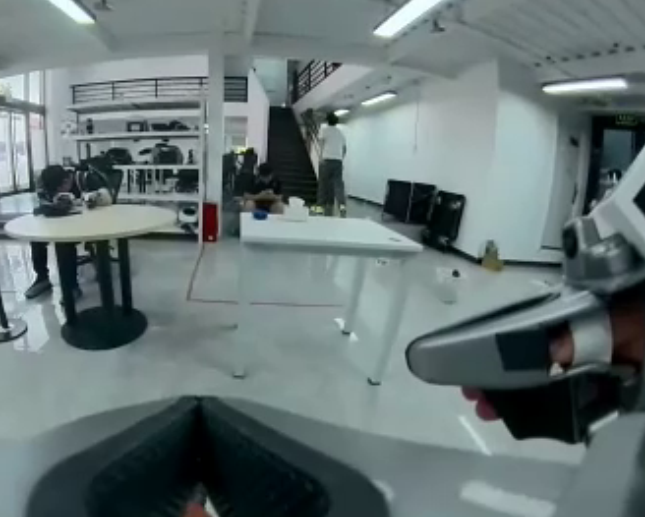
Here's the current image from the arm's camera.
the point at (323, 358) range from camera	65.1 in
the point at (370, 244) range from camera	49.7 in
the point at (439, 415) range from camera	54.7 in
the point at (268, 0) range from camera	100.0 in
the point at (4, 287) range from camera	57.5 in
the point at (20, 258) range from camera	79.4 in
